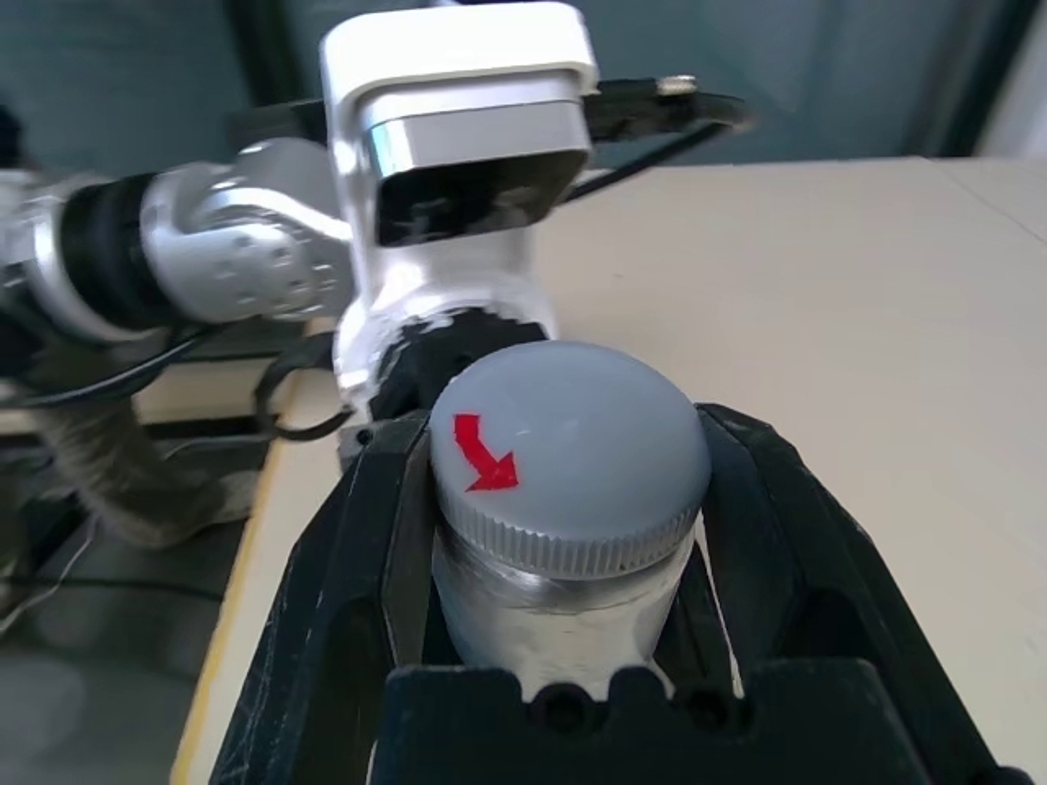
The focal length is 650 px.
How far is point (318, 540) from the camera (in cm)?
8.8
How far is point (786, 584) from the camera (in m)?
0.083
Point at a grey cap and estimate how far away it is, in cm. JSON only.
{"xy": [573, 453], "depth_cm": 10.5}
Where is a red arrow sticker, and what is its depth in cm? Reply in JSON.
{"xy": [496, 473], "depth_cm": 10.4}
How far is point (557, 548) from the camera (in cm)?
9.7
